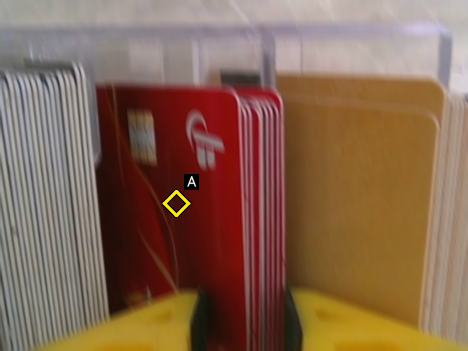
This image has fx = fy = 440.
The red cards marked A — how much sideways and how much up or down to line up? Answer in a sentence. Slide 14 millimeters to the left and 22 millimeters up.
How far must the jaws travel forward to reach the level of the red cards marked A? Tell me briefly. Estimated 8 millimeters.
